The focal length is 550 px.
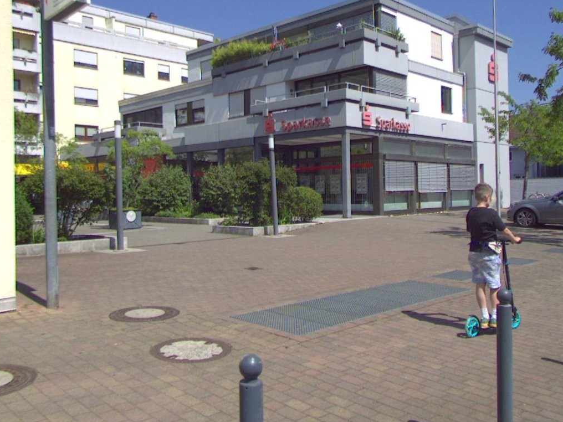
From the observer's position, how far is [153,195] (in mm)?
26026

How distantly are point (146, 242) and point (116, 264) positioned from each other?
5226 millimetres

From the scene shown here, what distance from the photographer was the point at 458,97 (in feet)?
95.7

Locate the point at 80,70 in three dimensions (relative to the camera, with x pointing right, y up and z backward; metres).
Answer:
(-14.87, 10.03, -39.62)

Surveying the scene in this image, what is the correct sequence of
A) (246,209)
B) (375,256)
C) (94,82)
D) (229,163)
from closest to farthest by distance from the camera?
(375,256) → (246,209) → (229,163) → (94,82)

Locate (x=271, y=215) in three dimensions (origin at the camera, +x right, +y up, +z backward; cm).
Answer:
(-35, -12, -1859)

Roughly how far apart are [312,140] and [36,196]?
14.5m

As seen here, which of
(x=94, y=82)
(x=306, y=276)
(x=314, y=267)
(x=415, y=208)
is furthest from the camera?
(x=94, y=82)

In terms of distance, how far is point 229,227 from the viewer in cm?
1787

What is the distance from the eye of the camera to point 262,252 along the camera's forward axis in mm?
11578

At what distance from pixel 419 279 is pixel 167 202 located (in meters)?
19.3

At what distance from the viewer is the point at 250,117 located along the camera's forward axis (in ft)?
81.7

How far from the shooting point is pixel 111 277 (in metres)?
8.44

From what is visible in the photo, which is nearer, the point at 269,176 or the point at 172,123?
the point at 269,176

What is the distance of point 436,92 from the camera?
90.2 feet

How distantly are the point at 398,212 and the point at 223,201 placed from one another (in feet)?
24.9

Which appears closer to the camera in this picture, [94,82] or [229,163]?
[229,163]

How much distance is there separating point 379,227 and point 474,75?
15.4 metres

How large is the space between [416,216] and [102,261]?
14649mm

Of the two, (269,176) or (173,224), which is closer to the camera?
(269,176)

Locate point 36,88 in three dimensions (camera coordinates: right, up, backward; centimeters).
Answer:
(-1665, 797, -3615)

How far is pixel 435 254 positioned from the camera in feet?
38.1

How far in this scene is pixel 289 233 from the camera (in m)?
17.4
